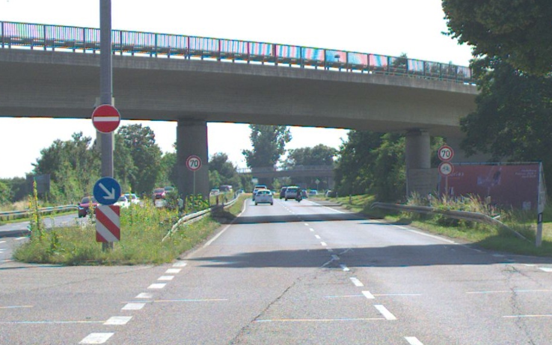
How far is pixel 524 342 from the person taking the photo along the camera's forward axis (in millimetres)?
20515

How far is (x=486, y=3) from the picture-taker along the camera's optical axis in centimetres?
5324

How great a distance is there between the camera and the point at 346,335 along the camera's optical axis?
21.5m

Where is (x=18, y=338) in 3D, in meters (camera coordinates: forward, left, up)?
(21.27, 2.65, -1.70)

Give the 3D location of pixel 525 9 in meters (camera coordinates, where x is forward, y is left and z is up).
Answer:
(51.99, -6.31, 4.07)

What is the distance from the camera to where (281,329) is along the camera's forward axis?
22.4 metres

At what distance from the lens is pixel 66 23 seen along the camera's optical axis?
79.1 metres

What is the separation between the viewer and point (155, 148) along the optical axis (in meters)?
42.9

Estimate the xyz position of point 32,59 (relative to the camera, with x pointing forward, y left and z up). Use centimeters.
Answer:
(7864, 926, 427)

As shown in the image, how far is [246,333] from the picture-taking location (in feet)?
72.4

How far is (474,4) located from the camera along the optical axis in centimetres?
5326

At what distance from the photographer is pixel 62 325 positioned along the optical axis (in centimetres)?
2324
